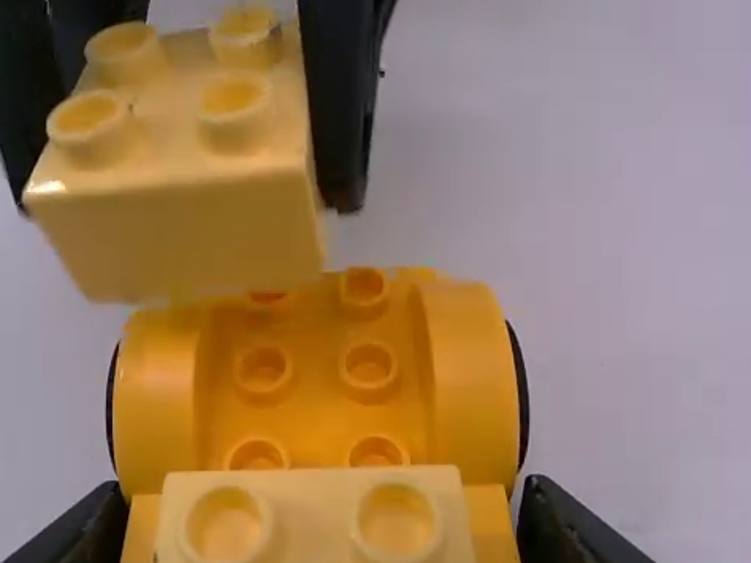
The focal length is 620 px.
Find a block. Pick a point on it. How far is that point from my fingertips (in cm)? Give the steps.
Where the fingertips would meet: at (328, 516), depth: about 9.5 cm
Block: at (171, 189), depth: about 7.1 cm
Forward = object depth - fingertip depth = 7.1 - 9.5 = -2.4 cm
Right of the fingertips: about -1.8 cm
Down from the fingertips: about -4.6 cm
Total distance = sqrt(forward^2 + right^2 + down^2) = sqrt((-2.4)^2 + (-1.8)^2 + (-4.6)^2) = 5.5 cm
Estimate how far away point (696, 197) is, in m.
0.149
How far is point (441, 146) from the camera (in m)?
0.169
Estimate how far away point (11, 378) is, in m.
0.128
